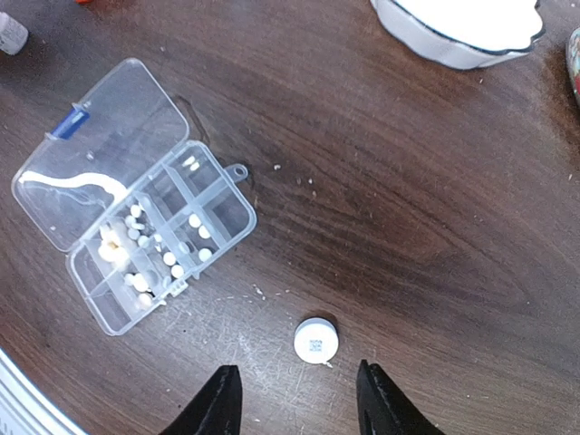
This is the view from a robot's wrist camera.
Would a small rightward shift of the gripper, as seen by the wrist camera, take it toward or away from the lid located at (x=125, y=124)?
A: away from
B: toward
A
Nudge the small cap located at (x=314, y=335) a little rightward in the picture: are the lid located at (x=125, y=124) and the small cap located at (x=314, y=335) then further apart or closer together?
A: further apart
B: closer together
A
